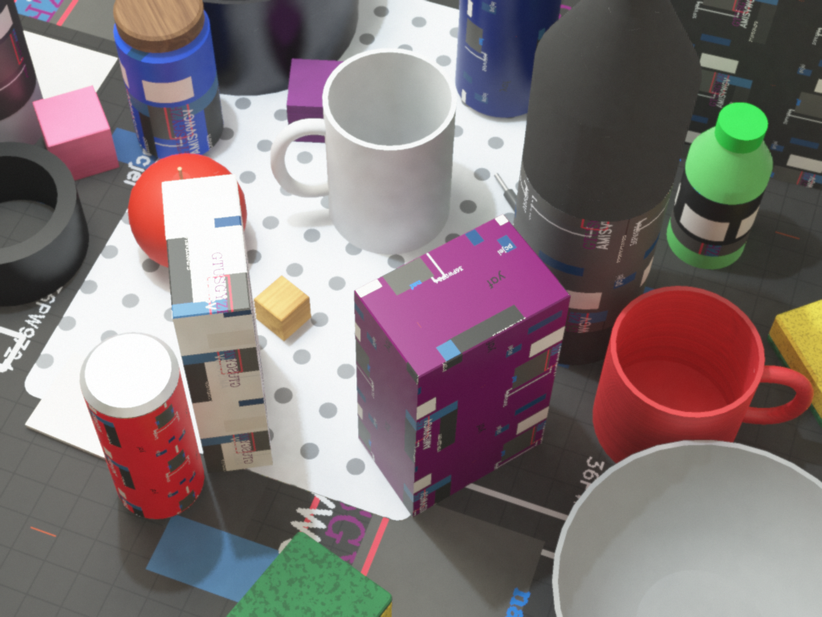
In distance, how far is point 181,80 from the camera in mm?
932

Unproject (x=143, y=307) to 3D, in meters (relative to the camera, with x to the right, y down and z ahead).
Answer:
(-0.176, -0.001, 0.937)

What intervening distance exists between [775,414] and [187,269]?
37.2 cm

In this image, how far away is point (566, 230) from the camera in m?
0.804

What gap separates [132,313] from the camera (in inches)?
36.78

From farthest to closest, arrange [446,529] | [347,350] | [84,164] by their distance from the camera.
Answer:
[84,164] → [347,350] → [446,529]

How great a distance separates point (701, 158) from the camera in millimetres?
896

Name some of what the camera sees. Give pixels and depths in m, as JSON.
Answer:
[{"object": "block", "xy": [282, 308], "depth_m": 0.908}, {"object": "can", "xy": [143, 423], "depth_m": 0.753}]

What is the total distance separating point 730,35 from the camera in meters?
0.908

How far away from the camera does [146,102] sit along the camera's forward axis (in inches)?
37.39

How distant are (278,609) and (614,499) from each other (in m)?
0.201

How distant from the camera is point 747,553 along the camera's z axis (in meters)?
0.838

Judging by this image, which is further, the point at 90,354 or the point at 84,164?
the point at 84,164

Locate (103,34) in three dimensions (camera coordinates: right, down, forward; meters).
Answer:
(-0.231, -0.205, 1.071)

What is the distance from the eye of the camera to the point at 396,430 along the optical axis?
2.624 ft

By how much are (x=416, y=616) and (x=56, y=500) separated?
0.229 meters

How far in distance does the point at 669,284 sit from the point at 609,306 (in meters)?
0.105
